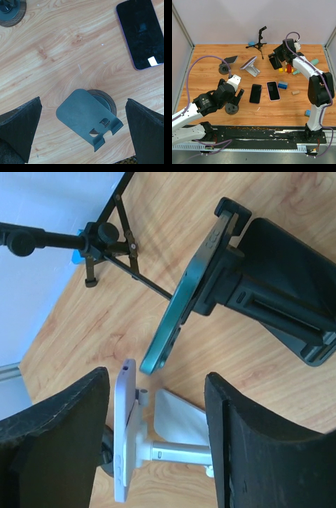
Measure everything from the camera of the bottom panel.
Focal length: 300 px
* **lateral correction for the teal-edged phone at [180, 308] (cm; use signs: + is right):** +1.2
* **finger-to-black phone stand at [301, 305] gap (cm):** 11.1
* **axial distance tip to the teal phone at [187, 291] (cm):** 3.5
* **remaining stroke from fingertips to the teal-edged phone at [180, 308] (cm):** 2.7
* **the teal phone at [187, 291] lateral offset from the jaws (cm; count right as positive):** +1.6
